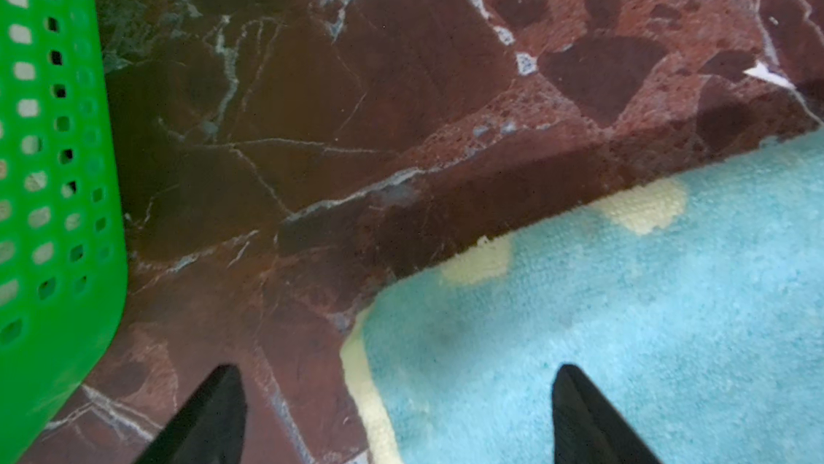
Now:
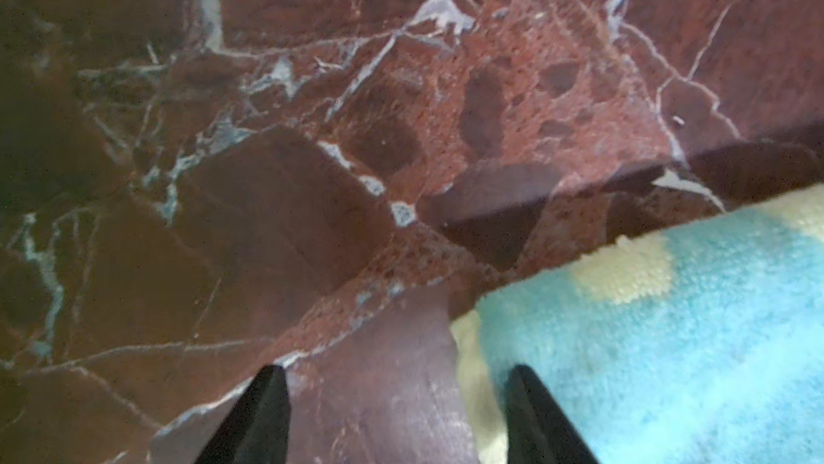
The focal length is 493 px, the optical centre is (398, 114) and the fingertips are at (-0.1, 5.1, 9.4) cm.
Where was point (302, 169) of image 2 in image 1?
[449, 13]
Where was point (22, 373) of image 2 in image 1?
[190, 147]
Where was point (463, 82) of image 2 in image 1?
out of view
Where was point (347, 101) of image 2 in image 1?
out of view
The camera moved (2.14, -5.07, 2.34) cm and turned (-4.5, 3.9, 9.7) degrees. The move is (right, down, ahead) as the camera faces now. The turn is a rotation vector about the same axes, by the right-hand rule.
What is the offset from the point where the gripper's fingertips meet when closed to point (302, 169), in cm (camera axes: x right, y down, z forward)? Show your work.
In image 1: (449, 13)
Lens distortion: small
With the camera's turn undone = (449, 13) rotated by (4.5, -3.9, -9.7) degrees = (395, -32)
Parallax in y = -32 - 169 = -201 px
Pixels from centre = -32 - 114 = -146 px
Depth = (focal length · move down - pixels from centre · move ahead) / parallax = (493 · (-5.07) - (-146) · 2.34) / (-201) = (-2499.51 - (-341.64)) / (-201) = -2157.87 / (-201) = 10.7 cm
Right of the camera = (x - centre x) · depth / focal length = (302 - 398) · 10.7 / 493 = -2.1 cm
Down from the camera = (y - centre y) · depth / focal length = (169 - 114) · 10.7 / 493 = 1.2 cm
From the fingertips = (right, down, depth) - fingertips = (-2.1, 1.2, 10.7) - (-0.1, 5.1, 9.4) = (-2.0, -3.9, 1.3) cm
Would the fingertips close on that exact spot? no
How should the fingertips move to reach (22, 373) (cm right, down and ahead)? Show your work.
In image 1: (190, 147)
Lens distortion: small
With the camera's turn undone = (190, 147) rotated by (4.5, -3.9, -9.7) degrees = (156, 147)
Parallax in y = 147 - 373 = -226 px
Pixels from centre = 147 - 114 = 33 px
Depth = (focal length · move down - pixels from centre · move ahead) / parallax = (493 · (-5.07) - 33 · 2.34) / (-226) = (-2499.51 - 77.22) / (-226) = -2576.73 / (-226) = 11.4 cm
Right of the camera ≈ -8.7 cm
Down from the camera ≈ 5.6 cm
From the fingertips = (right, down, depth) - fingertips = (-8.7, 5.6, 11.4) - (-0.1, 5.1, 9.4) = (-8.6, 0.5, 2.0) cm
Would the fingertips close on that exact spot? no
